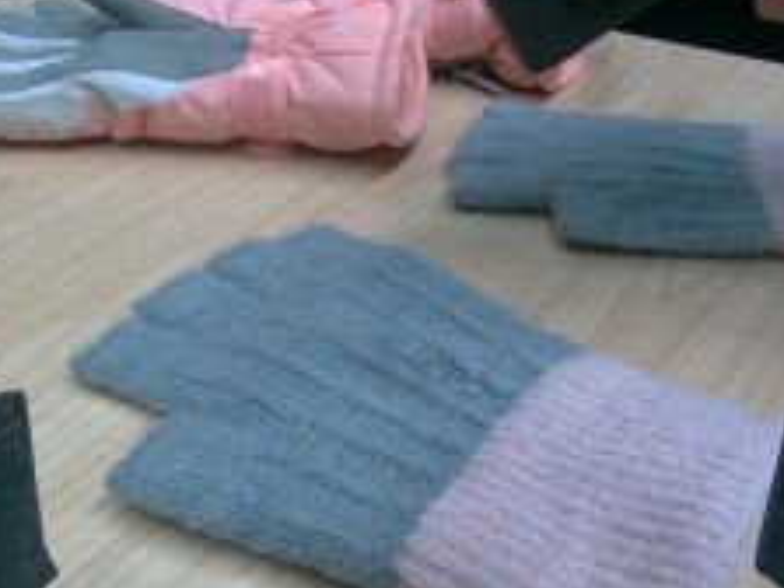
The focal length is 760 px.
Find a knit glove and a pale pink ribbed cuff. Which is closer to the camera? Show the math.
Knit glove: pixel (652, 183), depth ~ 25.7 cm
Pale pink ribbed cuff: pixel (572, 554), depth ~ 13.4 cm
Comparison: 13.4 < 25.7
Answer: pale pink ribbed cuff
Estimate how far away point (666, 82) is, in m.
0.361
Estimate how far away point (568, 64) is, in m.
0.346
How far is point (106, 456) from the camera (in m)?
0.176
